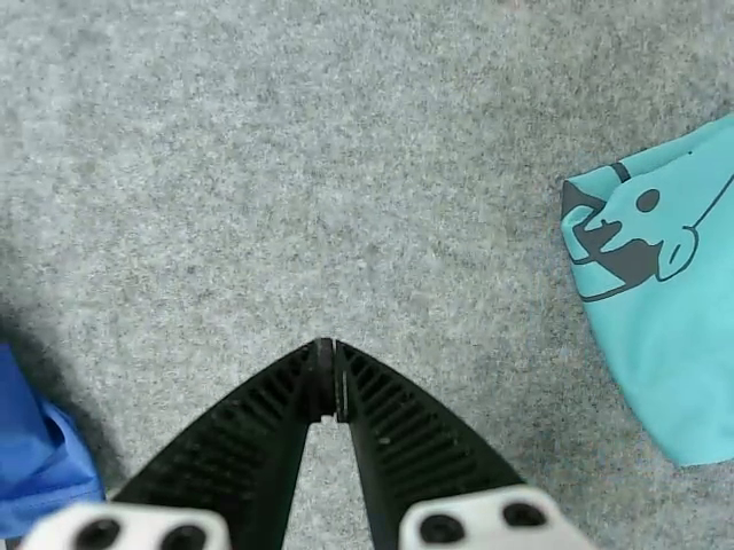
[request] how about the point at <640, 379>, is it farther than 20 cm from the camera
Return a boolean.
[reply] True
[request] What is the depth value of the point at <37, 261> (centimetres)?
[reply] 24.6
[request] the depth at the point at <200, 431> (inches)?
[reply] 3.8
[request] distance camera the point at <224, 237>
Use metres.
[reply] 0.246
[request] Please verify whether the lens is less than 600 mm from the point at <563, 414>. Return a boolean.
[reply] True
